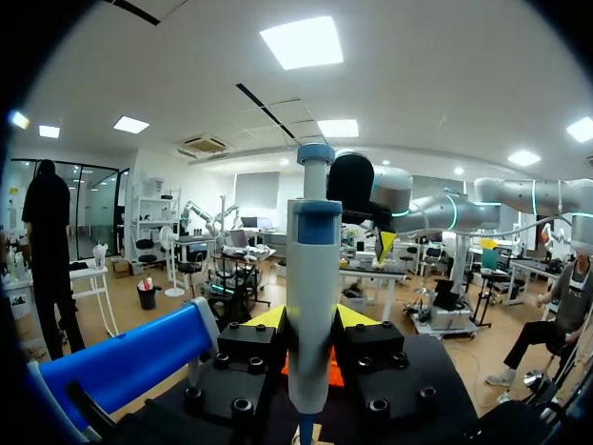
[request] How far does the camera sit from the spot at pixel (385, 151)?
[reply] It's roughly 3.367 metres from the lens.
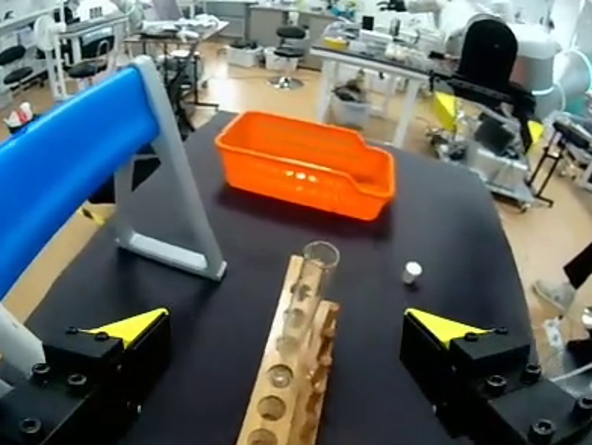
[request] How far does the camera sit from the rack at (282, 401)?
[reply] It's roughly 0.228 metres from the lens.
